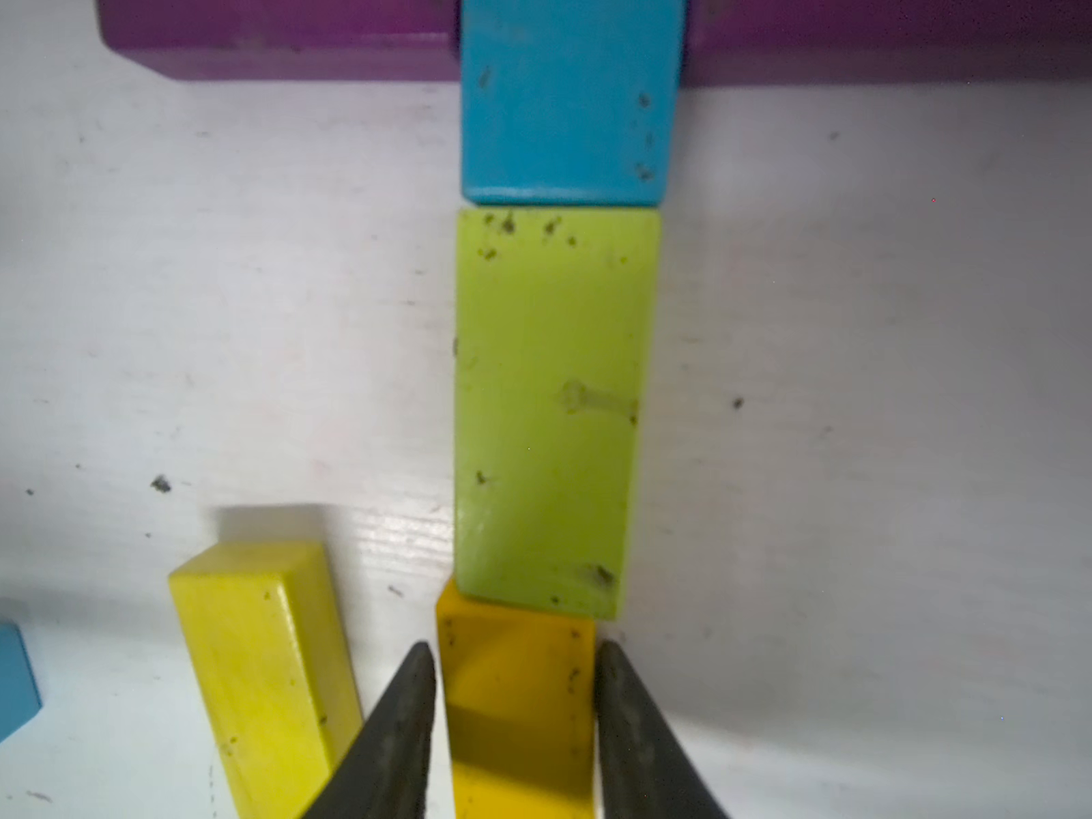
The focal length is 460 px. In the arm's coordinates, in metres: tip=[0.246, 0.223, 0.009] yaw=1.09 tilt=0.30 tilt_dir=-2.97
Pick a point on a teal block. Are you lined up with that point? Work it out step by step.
Teal block: pixel (563, 107)
Spot straight below the gripper: (507, 668)
Error right in the image ≈ 0.009 m
Error up in the image ≈ 0.094 m
Image right, in the arm's axes = (cos(yaw), sin(yaw)) = (cos(1.09), sin(1.09)) = (0.462, 0.887)
Image up, in the arm's axes = (-sin(yaw), cos(yaw)) = (-0.887, 0.462)
Move = error right × image right + error up × image up = 0.009 × (0.462, 0.887) + 0.094 × (-0.887, 0.462) = (-0.079, 0.051) m
New position = tip + move = (0.246, 0.223) + (-0.079, 0.051) = (0.167, 0.274) m
Length of the move = √((-0.079)² + 0.051²) = 0.094 m
Lined up (within 0.02 m)? 0.094 ≥ 0.02, so no
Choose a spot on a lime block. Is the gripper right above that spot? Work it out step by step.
Lime block: pixel (550, 410)
Spot straight below the gripper: (507, 668)
Error right in the image ≈ 0.008 m
Error up in the image ≈ 0.055 m
Image right, in the arm's axes = (cos(yaw), sin(yaw)) = (cos(1.09), sin(1.09)) = (0.462, 0.887)
Image up, in the arm's axes = (-sin(yaw), cos(yaw)) = (-0.887, 0.462)
Move = error right × image right + error up × image up = 0.008 × (0.462, 0.887) + 0.055 × (-0.887, 0.462) = (-0.045, 0.033) m
New position = tip + move = (0.246, 0.223) + (-0.045, 0.033) = (0.201, 0.256) m
Length of the move = √((-0.045)² + 0.033²) = 0.056 m
Lined up (within 0.02 m)? 0.056 ≥ 0.02, so no
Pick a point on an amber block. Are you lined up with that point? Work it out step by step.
Amber block: pixel (518, 724)
Spot straight below the gripper: (507, 668)
Error right in the image ≈ 0.003 m
Error up in the image ≈ -0.002 m
Image right, in the arm's axes = (cos(yaw), sin(yaw)) = (cos(1.09), sin(1.09)) = (0.462, 0.887)
Image up, in the arm's axes = (-sin(yaw), cos(yaw)) = (-0.887, 0.462)
Move = error right × image right + error up × image up = 0.003 × (0.462, 0.887) + (-0.002) × (-0.887, 0.462) = (0.003, 0.002) m
New position = tip + move = (0.246, 0.223) + (0.003, 0.002) = (0.249, 0.225) m
Length of the move = √(0.003² + 0.002²) = 0.004 m
Lined up (within 0.02 m)? 0.004 < 0.02, so yes
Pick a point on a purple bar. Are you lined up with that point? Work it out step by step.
Purple bar: pixel (274, 35)
Spot straight below the gripper: (507, 668)
Error right in the image ≈ -0.035 m
Error up in the image ≈ 0.106 m
Image right, in the arm's axes = (cos(yaw), sin(yaw)) = (cos(1.09), sin(1.09)) = (0.462, 0.887)
Image up, in the arm's axes = (-sin(yaw), cos(yaw)) = (-0.887, 0.462)
Move = error right × image right + error up × image up = -0.035 × (0.462, 0.887) + 0.106 × (-0.887, 0.462) = (-0.110, 0.018) m
New position = tip + move = (0.246, 0.223) + (-0.110, 0.018) = (0.136, 0.241) m
Length of the move = √((-0.110)² + 0.018²) = 0.111 m
Lined up (within 0.02 m)? 0.111 ≥ 0.02, so no
